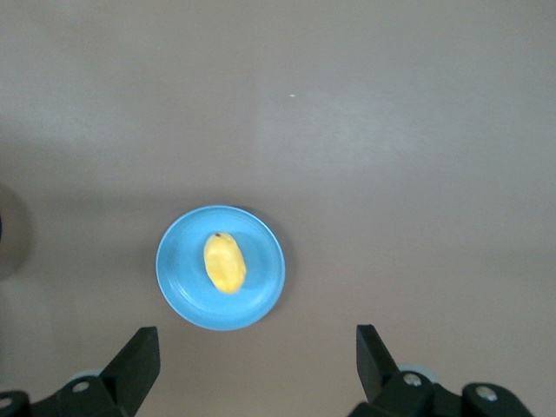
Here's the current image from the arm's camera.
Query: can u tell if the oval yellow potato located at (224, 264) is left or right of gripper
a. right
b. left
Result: b
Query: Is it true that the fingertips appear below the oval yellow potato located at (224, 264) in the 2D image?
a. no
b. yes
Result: b
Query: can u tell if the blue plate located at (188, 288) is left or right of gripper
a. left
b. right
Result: a
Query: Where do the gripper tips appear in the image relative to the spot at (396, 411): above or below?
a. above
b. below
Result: a
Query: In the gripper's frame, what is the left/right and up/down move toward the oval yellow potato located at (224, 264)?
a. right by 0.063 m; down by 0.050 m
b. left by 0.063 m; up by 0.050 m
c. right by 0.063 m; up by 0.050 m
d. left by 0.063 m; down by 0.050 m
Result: d
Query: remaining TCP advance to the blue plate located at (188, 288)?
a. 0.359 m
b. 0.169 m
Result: a
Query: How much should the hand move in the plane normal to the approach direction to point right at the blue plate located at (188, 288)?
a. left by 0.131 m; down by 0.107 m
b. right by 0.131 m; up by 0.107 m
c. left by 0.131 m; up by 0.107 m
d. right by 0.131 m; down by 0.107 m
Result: a
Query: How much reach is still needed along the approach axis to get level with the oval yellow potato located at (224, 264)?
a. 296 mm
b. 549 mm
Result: a
